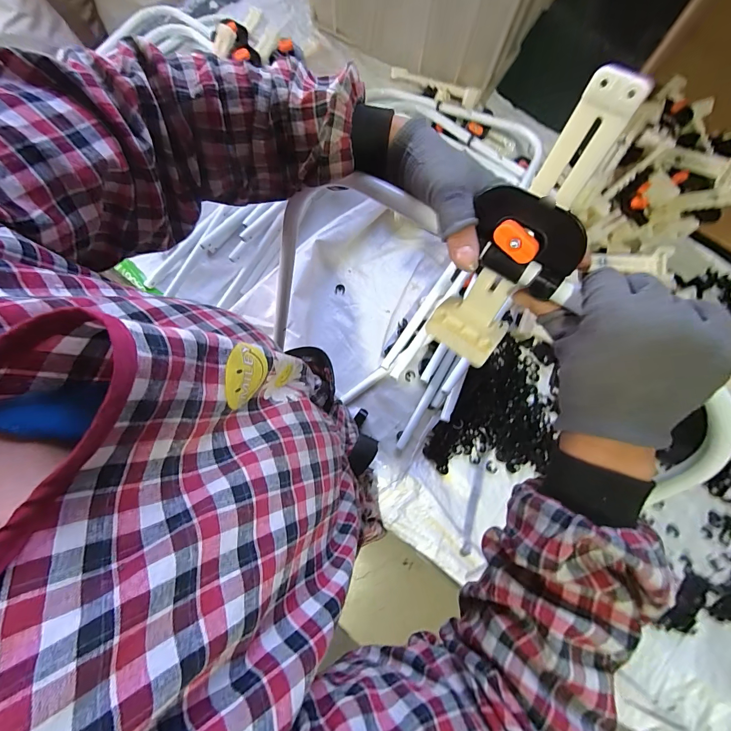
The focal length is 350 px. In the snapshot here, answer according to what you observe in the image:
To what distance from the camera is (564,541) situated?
203mm

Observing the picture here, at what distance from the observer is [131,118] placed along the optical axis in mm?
229

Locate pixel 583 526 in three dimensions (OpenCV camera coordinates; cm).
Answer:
(12.3, 9.1, 19.9)

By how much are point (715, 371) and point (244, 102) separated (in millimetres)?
346

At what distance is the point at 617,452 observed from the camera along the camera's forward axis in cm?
21.6

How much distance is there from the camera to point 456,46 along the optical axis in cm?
79.2

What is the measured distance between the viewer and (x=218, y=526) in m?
0.153

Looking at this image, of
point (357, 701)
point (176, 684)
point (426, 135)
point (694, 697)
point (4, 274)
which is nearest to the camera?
point (176, 684)

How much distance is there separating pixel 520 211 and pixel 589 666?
281mm

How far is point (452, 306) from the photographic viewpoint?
12.37 inches

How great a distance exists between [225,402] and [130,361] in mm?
69

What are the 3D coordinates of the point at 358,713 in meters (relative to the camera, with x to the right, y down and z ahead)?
(-0.003, 0.178, 0.180)

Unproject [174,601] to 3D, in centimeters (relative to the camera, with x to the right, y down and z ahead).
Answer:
(-7.0, 8.7, 13.0)

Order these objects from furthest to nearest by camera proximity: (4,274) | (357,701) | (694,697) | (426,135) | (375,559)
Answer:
(375,559), (694,697), (426,135), (357,701), (4,274)

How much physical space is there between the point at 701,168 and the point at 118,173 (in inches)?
40.96

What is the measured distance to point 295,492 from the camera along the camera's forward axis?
0.652 ft

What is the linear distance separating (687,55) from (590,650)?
1374 mm

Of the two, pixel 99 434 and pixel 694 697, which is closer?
pixel 99 434

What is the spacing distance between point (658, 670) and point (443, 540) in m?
0.401

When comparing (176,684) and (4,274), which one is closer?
(176,684)

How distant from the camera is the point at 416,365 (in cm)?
66.9

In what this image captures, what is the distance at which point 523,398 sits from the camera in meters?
0.662

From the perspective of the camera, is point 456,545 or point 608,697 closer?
point 608,697
